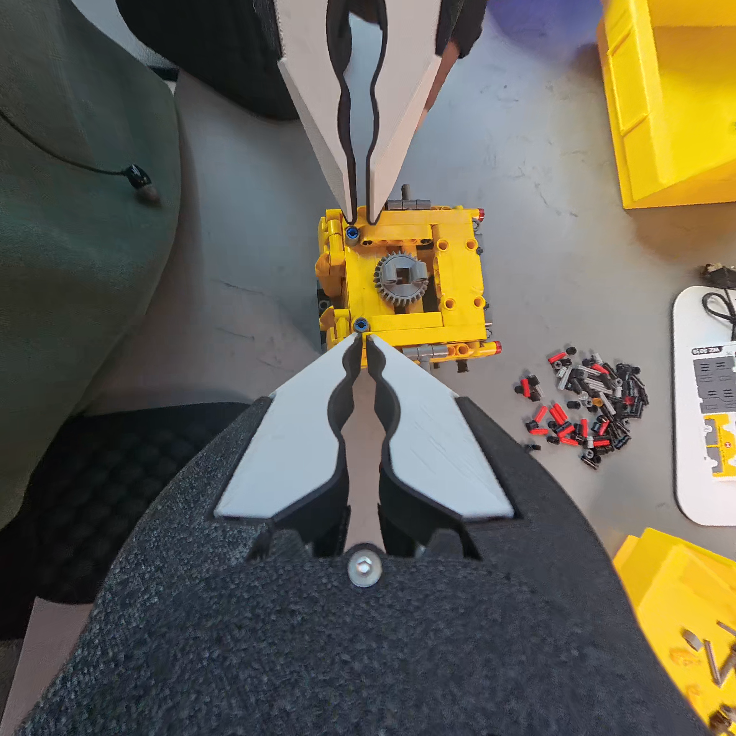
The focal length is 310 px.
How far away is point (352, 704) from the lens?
0.038 meters

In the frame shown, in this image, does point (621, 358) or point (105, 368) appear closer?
point (105, 368)

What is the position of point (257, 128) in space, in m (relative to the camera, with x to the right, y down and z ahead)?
(-0.094, -0.204, 0.264)

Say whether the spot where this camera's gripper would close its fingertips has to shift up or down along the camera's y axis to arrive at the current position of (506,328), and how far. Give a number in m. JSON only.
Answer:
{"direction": "up", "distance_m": 0.021}

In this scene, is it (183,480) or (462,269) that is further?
(462,269)

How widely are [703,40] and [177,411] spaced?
0.618m

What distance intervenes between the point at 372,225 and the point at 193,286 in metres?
0.168

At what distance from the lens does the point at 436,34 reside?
0.370ft

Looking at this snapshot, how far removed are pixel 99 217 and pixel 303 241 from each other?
132 mm

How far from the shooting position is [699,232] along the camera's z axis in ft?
1.028

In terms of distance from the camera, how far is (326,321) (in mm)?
182

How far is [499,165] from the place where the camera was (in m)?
0.291

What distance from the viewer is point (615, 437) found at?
0.922ft

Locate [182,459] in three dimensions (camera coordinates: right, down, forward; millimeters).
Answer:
(-131, 65, 218)

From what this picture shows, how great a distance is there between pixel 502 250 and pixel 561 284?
0.065m

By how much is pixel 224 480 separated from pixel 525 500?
67mm

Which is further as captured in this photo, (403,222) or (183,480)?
(403,222)

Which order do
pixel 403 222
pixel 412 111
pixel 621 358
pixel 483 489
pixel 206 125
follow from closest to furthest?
1. pixel 483 489
2. pixel 412 111
3. pixel 403 222
4. pixel 206 125
5. pixel 621 358

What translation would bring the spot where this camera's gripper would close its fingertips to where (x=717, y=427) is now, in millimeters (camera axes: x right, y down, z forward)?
(329, 70, 138)

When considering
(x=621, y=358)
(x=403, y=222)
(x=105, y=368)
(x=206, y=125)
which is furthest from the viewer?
(x=621, y=358)

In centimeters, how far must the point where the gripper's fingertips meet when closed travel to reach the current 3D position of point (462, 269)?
6.5

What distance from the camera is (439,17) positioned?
0.110 meters

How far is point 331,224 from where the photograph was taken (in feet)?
0.556

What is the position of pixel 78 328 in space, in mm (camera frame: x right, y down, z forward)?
(-164, -22, 175)

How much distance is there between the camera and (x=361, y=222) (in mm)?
163

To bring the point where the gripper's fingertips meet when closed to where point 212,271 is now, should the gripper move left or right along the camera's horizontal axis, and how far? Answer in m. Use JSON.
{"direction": "left", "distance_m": 0.126}

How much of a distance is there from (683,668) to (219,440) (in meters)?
0.443
